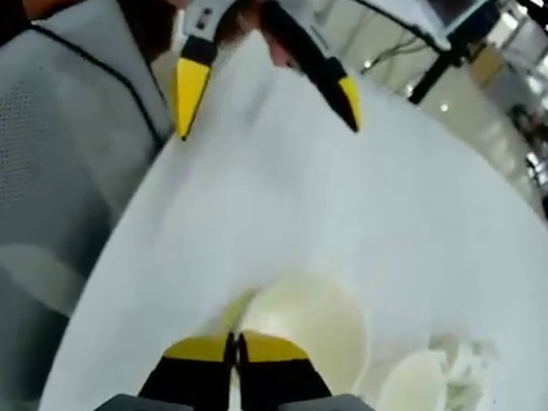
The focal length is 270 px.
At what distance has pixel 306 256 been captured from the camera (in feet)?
0.86

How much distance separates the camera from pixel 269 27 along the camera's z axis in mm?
203

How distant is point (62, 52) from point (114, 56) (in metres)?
0.05

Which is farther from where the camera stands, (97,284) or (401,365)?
(97,284)

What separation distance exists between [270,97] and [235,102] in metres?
0.05

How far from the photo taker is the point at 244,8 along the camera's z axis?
0.19m

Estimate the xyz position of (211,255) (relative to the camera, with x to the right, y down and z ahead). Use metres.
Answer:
(-0.055, 0.044, 0.235)

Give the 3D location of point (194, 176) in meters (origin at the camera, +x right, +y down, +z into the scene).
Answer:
(-0.078, -0.029, 0.264)

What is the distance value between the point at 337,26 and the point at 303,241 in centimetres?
168.2

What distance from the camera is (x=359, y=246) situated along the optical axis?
0.29m

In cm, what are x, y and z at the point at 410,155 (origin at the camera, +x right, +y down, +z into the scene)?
(21.8, -7.8, 39.4)

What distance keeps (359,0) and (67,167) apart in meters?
0.46

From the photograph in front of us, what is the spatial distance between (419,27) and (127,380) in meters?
0.59

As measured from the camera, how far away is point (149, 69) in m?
0.23

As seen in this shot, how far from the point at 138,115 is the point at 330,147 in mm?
227

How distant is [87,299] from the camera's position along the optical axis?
0.18 metres

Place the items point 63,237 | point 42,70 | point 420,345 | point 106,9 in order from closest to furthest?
point 42,70 → point 106,9 → point 63,237 → point 420,345

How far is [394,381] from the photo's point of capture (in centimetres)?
15.3

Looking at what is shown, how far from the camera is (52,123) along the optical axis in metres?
0.15

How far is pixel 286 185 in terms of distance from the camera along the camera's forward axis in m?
0.29

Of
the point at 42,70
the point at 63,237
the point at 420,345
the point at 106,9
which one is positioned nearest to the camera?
the point at 42,70
